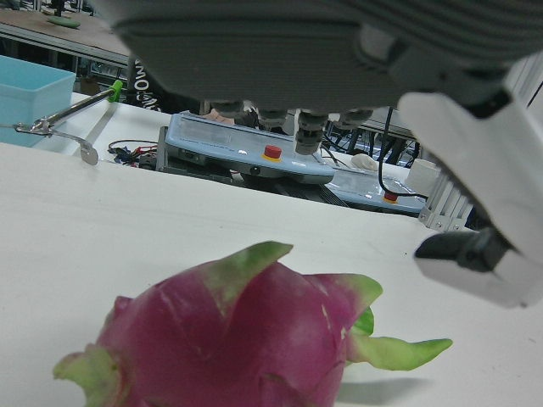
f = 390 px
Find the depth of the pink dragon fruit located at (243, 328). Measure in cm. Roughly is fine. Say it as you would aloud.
fifteen centimetres
